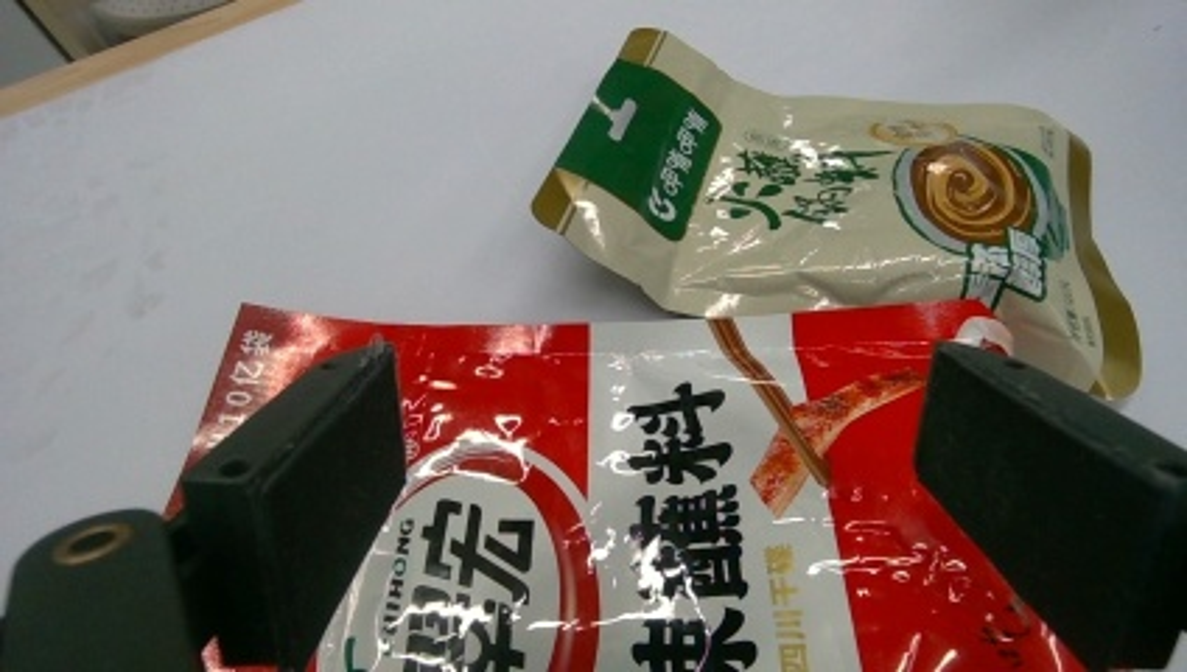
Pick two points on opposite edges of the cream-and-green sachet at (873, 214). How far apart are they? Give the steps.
True span: about 17.3 cm
Edges: (564, 149), (1104, 263)
Span in pixels = sqrt((1104 - 564)^2 + (263 - 149)^2) = 552 px
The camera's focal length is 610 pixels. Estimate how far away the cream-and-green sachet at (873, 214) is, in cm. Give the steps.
Distance = focal length * true span / span in pixels = 610 * 17.3 / 552 = 19.1 cm
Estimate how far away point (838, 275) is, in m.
0.18
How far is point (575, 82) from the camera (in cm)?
27.6
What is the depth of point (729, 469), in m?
0.15
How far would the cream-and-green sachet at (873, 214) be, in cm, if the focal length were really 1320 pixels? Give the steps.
Distance = focal length * true span / span in pixels = 1320 * 17.3 / 552 = 41.4 cm
